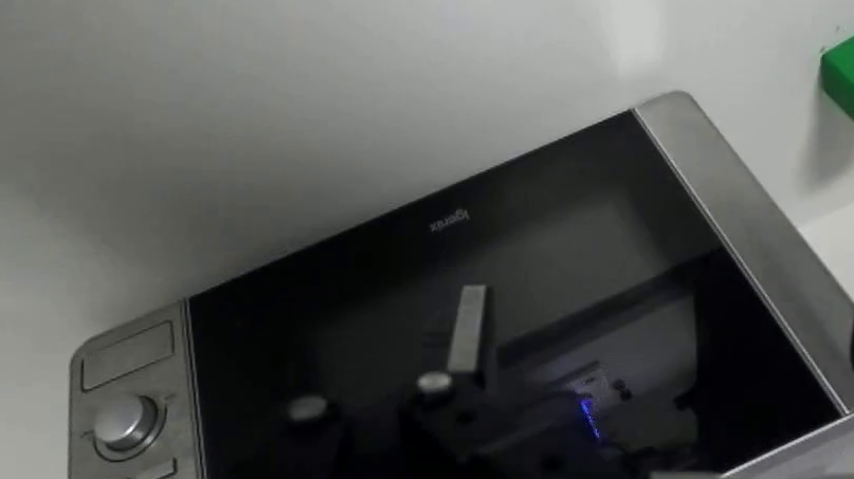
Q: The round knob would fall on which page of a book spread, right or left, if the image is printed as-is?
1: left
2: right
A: 1: left
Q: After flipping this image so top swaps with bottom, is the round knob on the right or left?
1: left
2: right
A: 1: left
